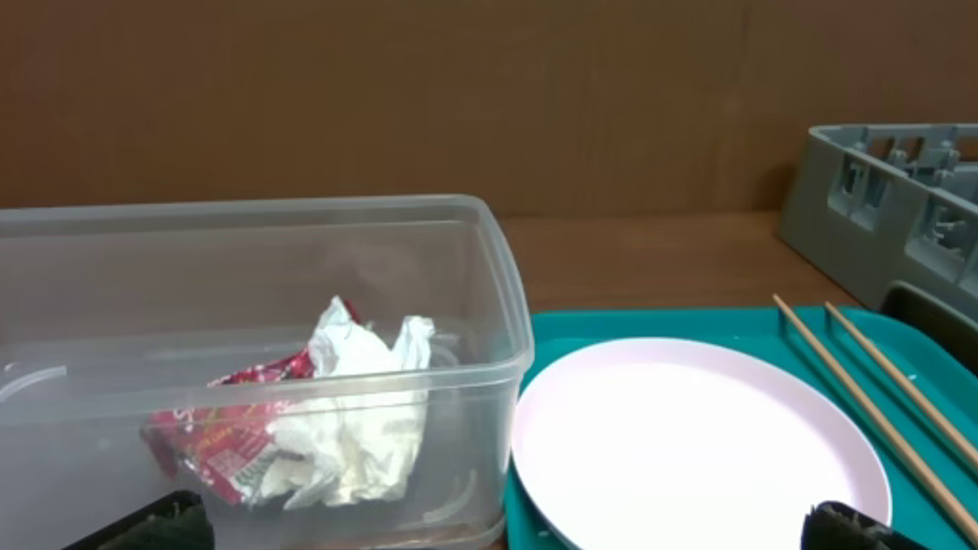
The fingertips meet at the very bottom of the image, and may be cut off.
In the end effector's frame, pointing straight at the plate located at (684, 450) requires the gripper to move down.
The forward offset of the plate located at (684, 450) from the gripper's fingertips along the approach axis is 19.5 cm.
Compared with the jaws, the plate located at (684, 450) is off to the right.
